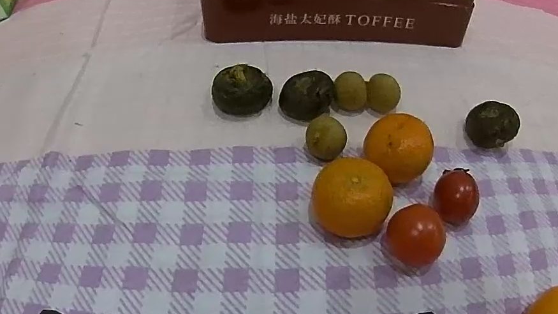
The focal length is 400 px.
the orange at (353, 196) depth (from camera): 18.6 cm
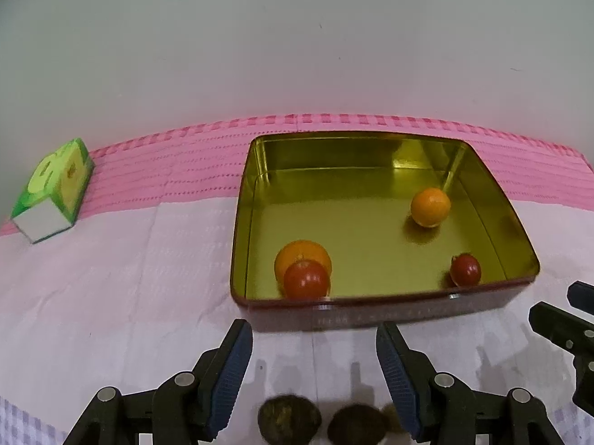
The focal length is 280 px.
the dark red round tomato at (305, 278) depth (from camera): 16.6 cm
